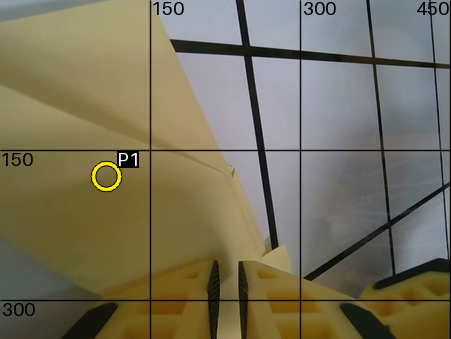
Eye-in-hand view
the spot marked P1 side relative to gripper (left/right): left
